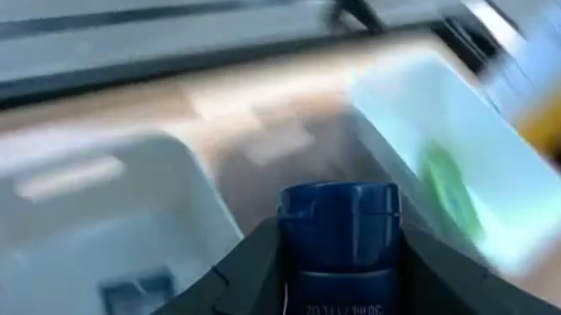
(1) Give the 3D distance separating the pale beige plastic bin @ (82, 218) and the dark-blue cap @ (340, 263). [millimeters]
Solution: ~263 millimeters.
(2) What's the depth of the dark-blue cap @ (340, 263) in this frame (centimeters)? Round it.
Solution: ~8 centimeters.
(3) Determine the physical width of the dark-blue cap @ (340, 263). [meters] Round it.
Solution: ~0.02 meters.
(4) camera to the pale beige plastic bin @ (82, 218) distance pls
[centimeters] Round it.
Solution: ~29 centimeters.
